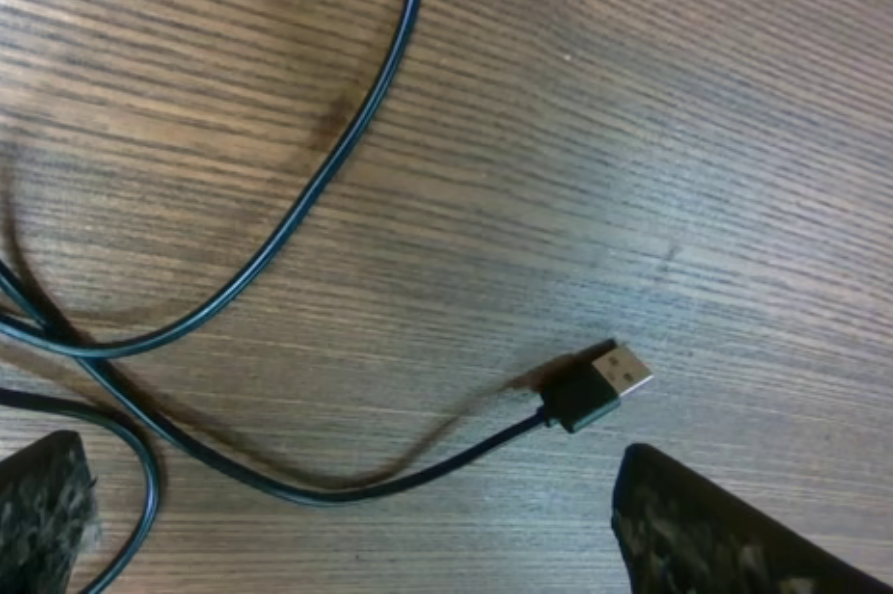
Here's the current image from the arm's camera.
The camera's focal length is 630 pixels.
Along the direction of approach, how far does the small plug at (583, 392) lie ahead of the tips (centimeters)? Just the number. 6.4
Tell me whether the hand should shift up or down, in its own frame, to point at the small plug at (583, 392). down
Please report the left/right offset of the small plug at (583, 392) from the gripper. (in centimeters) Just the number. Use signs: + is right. 6.1
